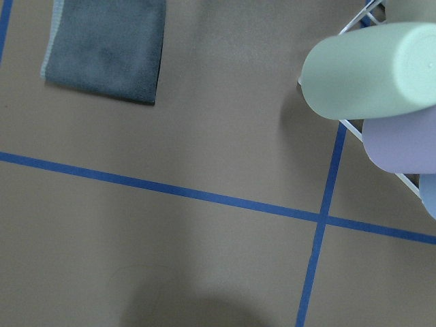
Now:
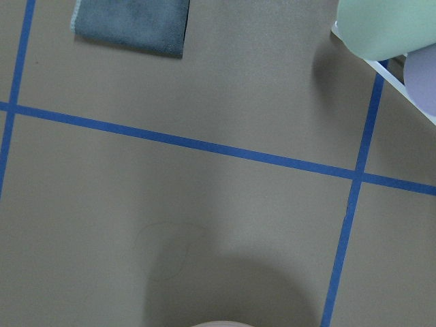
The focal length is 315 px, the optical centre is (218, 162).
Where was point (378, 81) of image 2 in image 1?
[341, 130]
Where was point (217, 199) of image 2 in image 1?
[189, 243]
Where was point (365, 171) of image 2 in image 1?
[329, 214]
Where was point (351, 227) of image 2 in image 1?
[316, 267]
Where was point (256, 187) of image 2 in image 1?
[227, 230]
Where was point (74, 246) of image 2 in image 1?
[45, 291]
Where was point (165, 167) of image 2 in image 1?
[137, 212]
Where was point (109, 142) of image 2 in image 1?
[81, 186]
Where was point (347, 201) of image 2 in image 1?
[312, 243]
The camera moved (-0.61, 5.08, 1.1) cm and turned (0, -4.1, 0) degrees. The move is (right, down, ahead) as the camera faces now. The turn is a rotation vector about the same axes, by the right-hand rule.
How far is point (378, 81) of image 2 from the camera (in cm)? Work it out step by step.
Same point in image 1: (341, 130)
Lens distortion: small
Corrected for the turn = (341, 130) rotated by (0, 4.1, 0) degrees = (368, 129)
Shift in y = 129 − 81 = 48 px
Pixels from centre = 129 − 162 = -33 px
Depth = (focal length × move down − pixels from centre × move ahead) ÷ shift = (315 × 5.08 − (-33) × 1.1) ÷ 48 = (1600.2 − (-36.3)) ÷ 48 = 1636.5 ÷ 48 = 34.1 cm
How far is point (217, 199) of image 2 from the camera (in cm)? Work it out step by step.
Same point in image 1: (189, 243)
Lens distortion: small
Corrected for the turn = (189, 243) rotated by (0, 4.1, 0) degrees = (212, 243)
Shift in y = 243 − 199 = 44 px
Pixels from centre = 243 − 162 = 81 px
Depth = (focal length × move down − pixels from centre × move ahead) ÷ shift = (315 × 5.08 − 81 × 1.1) ÷ 44 = (1600.2 − 89.1) ÷ 44 = 1511.1 ÷ 44 = 34.3 cm
